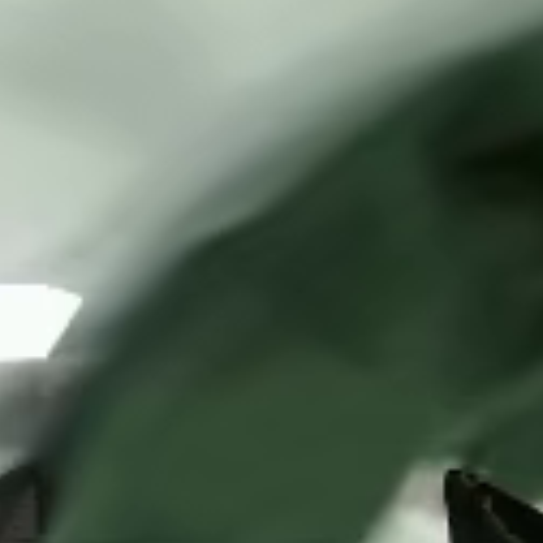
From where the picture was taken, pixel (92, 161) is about 156 millimetres away.
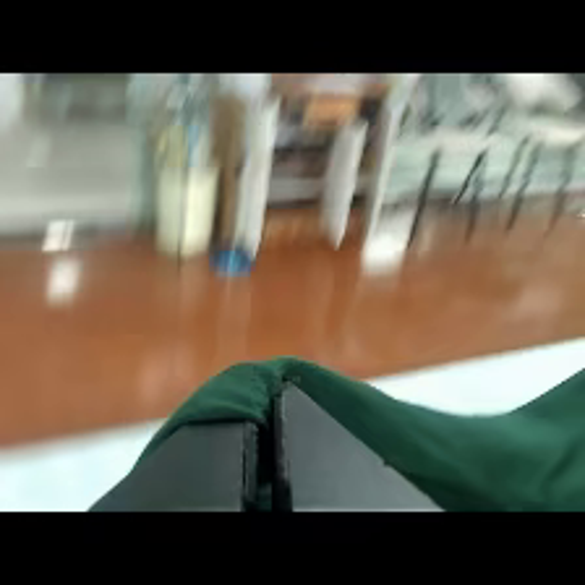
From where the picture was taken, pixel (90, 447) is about 931 millimetres away.
